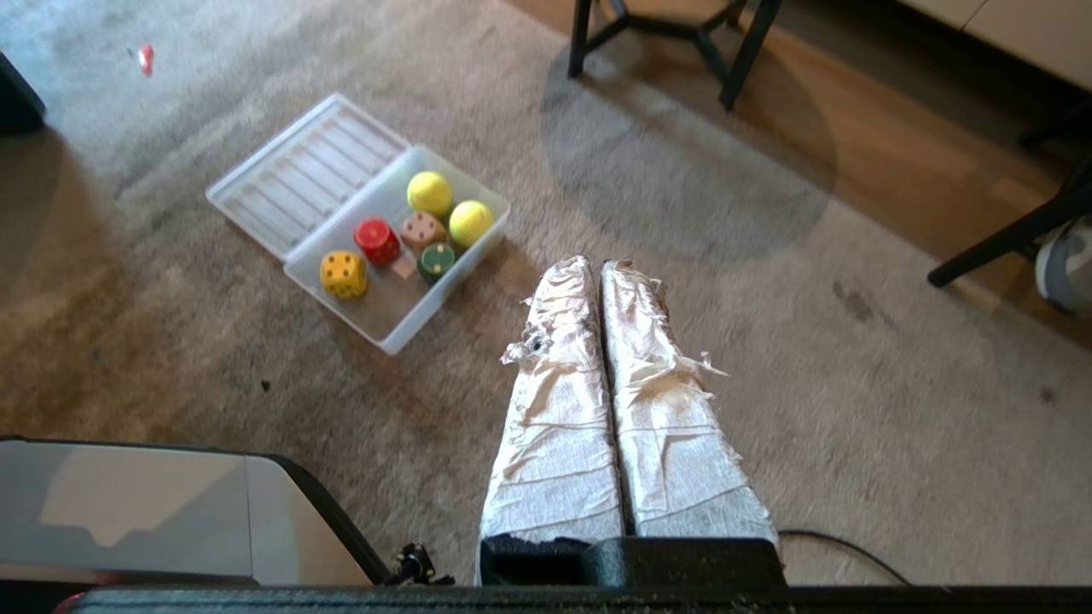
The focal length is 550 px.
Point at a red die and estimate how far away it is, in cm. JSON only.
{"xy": [377, 241], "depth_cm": 77.5}
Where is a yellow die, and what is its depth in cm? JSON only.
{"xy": [343, 274], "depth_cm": 75.0}
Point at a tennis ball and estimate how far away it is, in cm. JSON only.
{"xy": [472, 216], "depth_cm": 78.7}
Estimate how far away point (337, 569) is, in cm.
43.9
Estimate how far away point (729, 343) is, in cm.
79.5
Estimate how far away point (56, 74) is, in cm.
93.2
